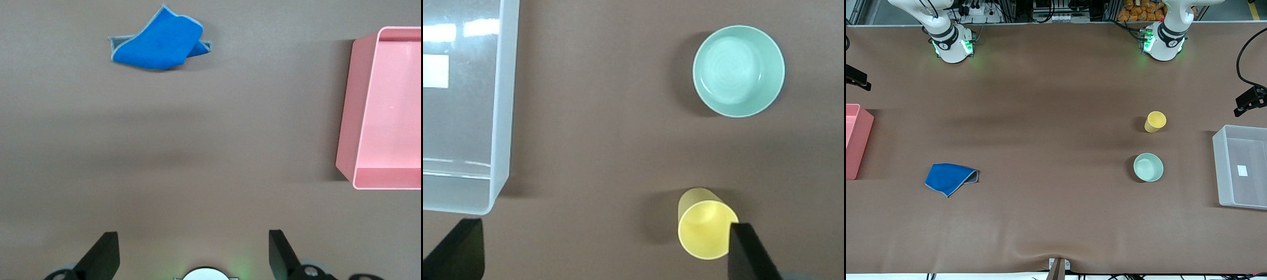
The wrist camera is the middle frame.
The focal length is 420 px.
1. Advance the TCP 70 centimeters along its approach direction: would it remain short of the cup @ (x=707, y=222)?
nope
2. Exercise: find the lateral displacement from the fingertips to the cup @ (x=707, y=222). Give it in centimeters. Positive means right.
+11.1
